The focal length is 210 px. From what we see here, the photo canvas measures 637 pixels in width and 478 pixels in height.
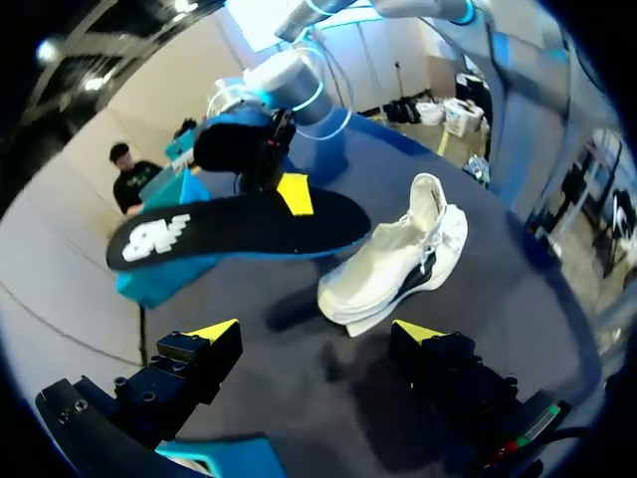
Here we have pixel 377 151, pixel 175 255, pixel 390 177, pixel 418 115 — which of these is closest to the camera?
pixel 175 255

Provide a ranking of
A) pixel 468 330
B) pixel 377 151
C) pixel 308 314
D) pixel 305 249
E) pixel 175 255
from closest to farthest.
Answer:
pixel 175 255 < pixel 305 249 < pixel 468 330 < pixel 308 314 < pixel 377 151

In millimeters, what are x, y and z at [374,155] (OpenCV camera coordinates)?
(159, -242, 529)

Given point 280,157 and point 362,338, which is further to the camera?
point 362,338

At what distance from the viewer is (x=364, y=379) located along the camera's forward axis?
262mm

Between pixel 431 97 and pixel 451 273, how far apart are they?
316.2 cm

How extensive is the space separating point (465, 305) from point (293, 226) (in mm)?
302

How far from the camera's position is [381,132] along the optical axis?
1.921 feet

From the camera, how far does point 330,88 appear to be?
1790mm

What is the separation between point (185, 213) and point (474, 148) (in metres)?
2.249

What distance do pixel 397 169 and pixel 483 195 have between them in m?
0.224

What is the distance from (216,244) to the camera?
0.424 ft

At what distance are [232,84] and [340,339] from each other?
446 mm

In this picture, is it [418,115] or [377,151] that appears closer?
[377,151]

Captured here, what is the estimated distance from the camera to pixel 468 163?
3.015 feet

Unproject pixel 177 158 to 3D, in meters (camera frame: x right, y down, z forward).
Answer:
(-1.222, -0.748, 1.444)

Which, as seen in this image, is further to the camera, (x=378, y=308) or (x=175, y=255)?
(x=378, y=308)

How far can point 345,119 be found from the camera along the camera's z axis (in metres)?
0.688

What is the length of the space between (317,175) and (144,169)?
5.700 ft

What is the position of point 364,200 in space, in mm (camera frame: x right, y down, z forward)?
(106, -96, 450)

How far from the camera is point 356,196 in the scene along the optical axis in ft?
1.527

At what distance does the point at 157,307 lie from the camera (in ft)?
1.549

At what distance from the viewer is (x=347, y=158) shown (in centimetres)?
55.5
